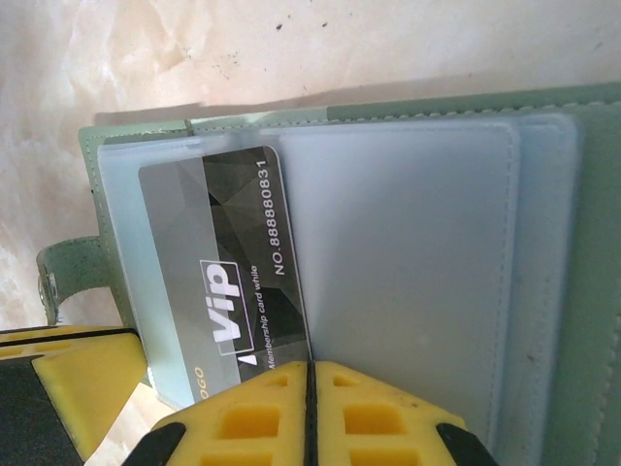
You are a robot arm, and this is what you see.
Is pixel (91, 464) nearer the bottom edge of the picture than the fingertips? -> yep
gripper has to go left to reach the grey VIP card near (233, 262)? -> yep
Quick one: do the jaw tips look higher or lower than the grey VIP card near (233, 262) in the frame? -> lower
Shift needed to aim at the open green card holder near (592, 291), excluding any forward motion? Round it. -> right by 5 centimeters; up by 4 centimeters
